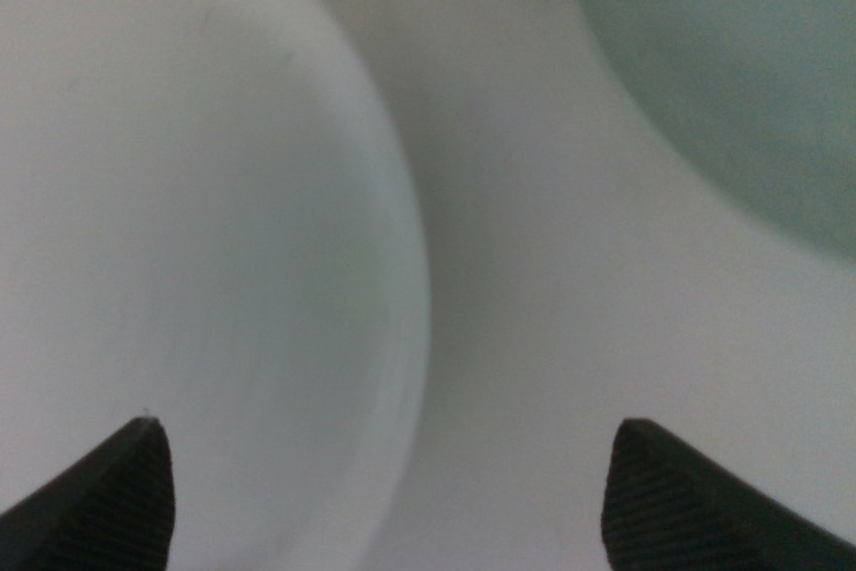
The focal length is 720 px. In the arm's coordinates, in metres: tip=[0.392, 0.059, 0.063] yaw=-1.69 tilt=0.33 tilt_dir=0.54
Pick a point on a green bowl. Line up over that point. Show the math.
Green bowl: at (745, 110)
Where the gripper would land: (428, 384)
Error right in the image: about 0.071 m
Error up in the image: about 0.067 m
Image right, in the arm's axes = (cos(yaw), sin(yaw)) = (cos(-1.69), sin(-1.69)) = (-0.119, -0.993)
Image up, in the arm's axes = (-sin(yaw), cos(yaw)) = (0.993, -0.119)
Move = error right * image right + error up * image up = 0.071 * (-0.119, -0.993) + 0.067 * (0.993, -0.119) = (0.058, -0.078) m
Goal = tip + move = (0.392, 0.059) + (0.058, -0.078) = (0.450, -0.019) m
Distance to move = sqrt(0.058^2 + (-0.078)^2) = 0.097 m
Already lined up (within 0.02 m)? 0.097 >= 0.02, so no
